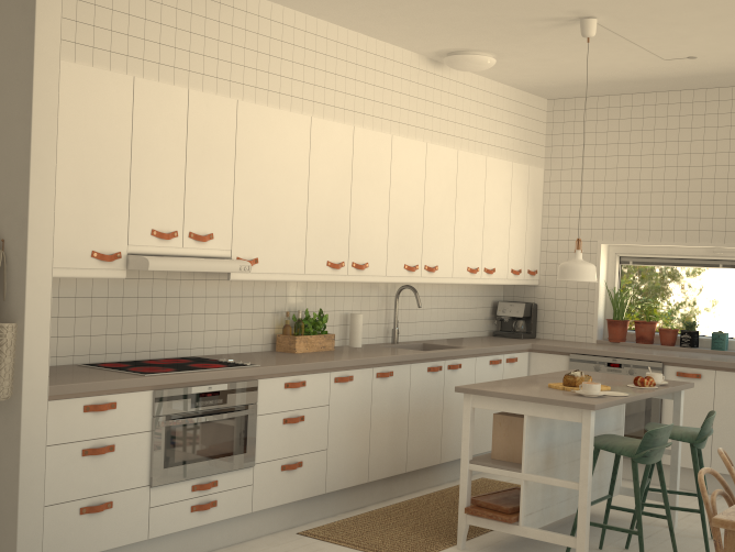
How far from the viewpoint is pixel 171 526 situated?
4644 mm

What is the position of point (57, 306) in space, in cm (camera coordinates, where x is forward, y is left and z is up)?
(474, 150, -15)

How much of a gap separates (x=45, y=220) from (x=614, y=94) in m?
5.03

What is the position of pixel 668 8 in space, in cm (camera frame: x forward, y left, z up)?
(511, -158, 141)

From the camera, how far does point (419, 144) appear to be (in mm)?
6545

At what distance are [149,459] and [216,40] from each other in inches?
84.5

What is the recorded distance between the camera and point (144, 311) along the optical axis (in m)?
5.17

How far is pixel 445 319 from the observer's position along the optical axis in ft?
24.7

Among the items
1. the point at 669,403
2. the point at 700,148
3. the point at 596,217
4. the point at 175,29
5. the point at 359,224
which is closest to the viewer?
the point at 175,29

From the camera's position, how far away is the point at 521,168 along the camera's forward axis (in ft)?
25.2

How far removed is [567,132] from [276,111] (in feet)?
10.7

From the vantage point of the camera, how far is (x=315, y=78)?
5.69 metres

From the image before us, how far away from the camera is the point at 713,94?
23.6 ft

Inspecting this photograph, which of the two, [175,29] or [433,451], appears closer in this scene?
[175,29]

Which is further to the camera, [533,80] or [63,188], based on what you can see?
[533,80]

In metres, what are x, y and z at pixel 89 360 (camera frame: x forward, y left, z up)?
(4.91, 1.39, -0.42)

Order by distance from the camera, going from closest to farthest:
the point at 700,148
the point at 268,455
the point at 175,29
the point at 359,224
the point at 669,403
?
the point at 175,29, the point at 268,455, the point at 359,224, the point at 669,403, the point at 700,148

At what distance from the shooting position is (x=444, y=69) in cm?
677

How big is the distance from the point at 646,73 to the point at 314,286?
2772 mm

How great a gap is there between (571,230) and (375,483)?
2.94 metres

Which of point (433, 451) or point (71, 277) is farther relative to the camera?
point (433, 451)

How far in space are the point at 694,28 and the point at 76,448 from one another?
398cm

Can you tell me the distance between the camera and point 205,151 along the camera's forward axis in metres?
5.02
